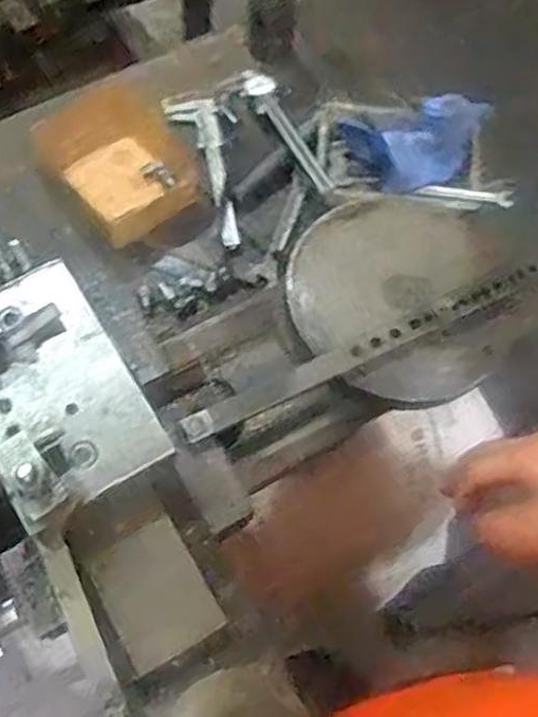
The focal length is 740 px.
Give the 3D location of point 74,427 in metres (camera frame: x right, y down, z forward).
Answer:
(-0.136, 0.048, 0.503)

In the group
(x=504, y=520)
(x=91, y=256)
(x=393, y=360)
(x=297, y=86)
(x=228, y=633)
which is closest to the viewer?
(x=504, y=520)

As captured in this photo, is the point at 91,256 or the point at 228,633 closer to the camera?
the point at 228,633

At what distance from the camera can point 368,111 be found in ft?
2.705

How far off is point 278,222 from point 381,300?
0.247 meters

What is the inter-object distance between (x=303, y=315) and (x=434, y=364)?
0.375ft

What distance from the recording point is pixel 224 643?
0.509m

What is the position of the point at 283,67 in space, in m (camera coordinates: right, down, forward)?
(0.016, -0.355, 0.908)

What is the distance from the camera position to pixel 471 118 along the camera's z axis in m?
0.782

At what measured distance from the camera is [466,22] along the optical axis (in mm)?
2142

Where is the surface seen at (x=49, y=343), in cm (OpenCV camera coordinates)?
(-16.0, -1.1, 52.2)

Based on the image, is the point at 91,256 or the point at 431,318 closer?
the point at 431,318

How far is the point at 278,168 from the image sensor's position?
2.771ft

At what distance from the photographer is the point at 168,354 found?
59.8 cm

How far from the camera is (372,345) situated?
1.980 feet

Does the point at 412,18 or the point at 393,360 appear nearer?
the point at 393,360

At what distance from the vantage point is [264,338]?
0.645 m

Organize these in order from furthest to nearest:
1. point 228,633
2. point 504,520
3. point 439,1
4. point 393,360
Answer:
1. point 439,1
2. point 393,360
3. point 228,633
4. point 504,520

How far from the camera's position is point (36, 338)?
0.522 meters

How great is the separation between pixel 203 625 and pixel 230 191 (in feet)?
1.604

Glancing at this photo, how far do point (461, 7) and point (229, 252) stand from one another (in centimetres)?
167.8

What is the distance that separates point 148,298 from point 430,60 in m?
1.809

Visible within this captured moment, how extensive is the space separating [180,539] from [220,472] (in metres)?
0.061
